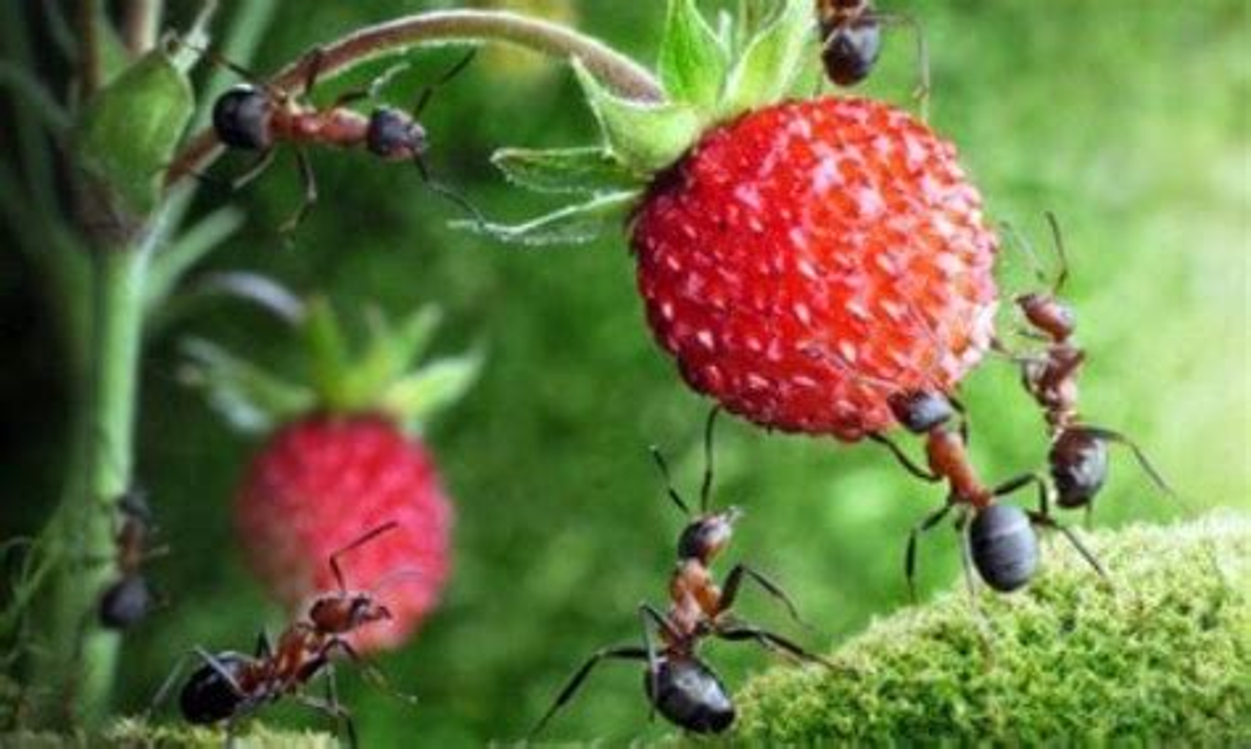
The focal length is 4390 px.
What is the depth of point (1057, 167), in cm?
22.5
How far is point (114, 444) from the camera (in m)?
0.169
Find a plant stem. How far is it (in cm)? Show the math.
Pixel: (447, 32)
Endpoints: (172, 164), (637, 64)
Apparent size = √((637 − 172)² + (164 − 64)²) = 476 px
Real size ≈ 1.6 cm
Distance = focal length × real size ÷ apparent size = 4390 × 1.6 ÷ 476 = 14.8 cm
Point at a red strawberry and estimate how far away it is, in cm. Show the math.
Pixel: (816, 265)
Endpoints: (640, 257), (991, 272)
Apparent size = √((991 − 640)² + (272 − 257)²) = 351 px
Real size ≈ 1.2 cm
Distance = focal length × real size ÷ apparent size = 4390 × 1.2 ÷ 351 = 15.0 cm
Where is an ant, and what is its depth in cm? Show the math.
Pixel: (692, 621)
Endpoints: (669, 718), (719, 410)
Apparent size = √((719 − 669)² + (718 − 410)²) = 312 px
Real size ≈ 1.0 cm
Distance = focal length × real size ÷ apparent size = 4390 × 1.0 ÷ 312 = 14.1 cm
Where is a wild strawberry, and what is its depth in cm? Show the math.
Pixel: (344, 470)
Endpoints: (312, 307), (376, 647)
Apparent size = √((376 − 312)² + (647 − 307)²) = 346 px
Real size ≈ 1.5 cm
Distance = focal length × real size ÷ apparent size = 4390 × 1.5 ÷ 346 = 19.0 cm
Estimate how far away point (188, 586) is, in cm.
22.0
